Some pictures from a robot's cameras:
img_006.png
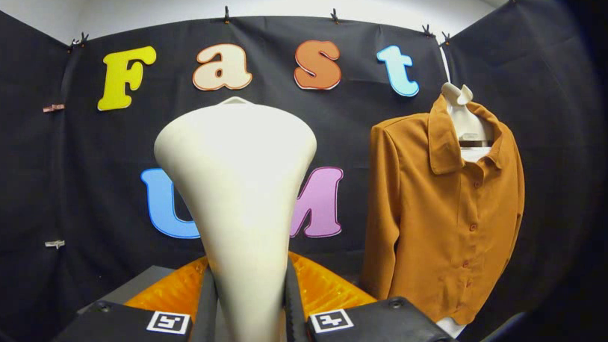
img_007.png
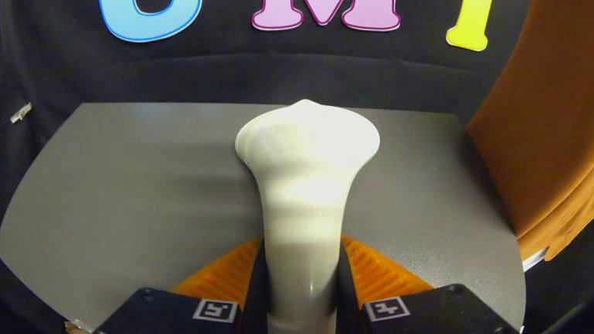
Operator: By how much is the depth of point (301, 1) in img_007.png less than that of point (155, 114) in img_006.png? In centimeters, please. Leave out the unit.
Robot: 35.7
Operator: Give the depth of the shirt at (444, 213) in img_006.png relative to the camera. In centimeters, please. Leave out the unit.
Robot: 40.5
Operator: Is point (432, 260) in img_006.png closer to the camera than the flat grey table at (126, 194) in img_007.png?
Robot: No
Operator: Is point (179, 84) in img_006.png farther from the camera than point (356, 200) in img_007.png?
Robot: Yes
